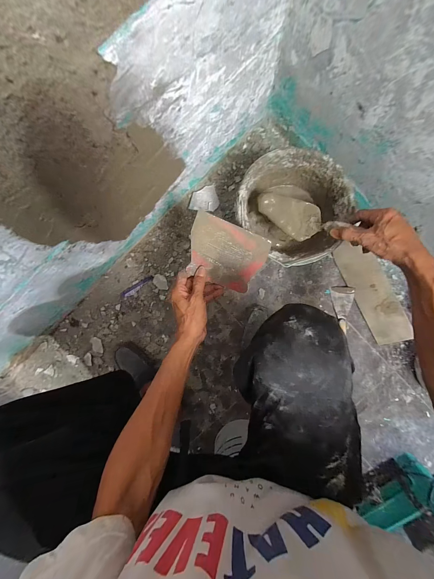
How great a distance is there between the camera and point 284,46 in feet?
1.700

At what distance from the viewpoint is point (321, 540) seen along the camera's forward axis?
0.731 feet

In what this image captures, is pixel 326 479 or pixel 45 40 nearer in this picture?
pixel 45 40

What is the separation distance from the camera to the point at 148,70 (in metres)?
0.334

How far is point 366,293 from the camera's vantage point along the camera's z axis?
690 millimetres

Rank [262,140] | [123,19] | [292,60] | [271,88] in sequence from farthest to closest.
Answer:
[262,140] → [271,88] → [292,60] → [123,19]

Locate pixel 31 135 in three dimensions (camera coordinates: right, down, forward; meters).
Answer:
(-0.236, -0.195, 0.295)

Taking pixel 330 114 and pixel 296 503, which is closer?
pixel 296 503

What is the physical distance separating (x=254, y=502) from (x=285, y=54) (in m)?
0.841

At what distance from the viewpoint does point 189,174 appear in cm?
64.7

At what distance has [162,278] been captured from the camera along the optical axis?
739 millimetres

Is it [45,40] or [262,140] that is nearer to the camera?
[45,40]

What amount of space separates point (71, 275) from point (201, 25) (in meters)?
0.563

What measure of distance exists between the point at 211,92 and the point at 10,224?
441 mm

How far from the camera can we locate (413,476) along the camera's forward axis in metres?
0.634

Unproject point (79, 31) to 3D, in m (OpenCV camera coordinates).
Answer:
(-0.148, -0.278, 0.250)

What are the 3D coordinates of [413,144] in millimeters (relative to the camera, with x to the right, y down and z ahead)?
(386, -285, 456)

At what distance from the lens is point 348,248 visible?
0.683 m

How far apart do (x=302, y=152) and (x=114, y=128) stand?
16.41 inches

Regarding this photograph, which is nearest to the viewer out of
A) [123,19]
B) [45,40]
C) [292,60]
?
[45,40]

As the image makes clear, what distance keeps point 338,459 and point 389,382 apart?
575 millimetres

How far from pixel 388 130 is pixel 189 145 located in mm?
423

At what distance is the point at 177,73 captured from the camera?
0.373 metres
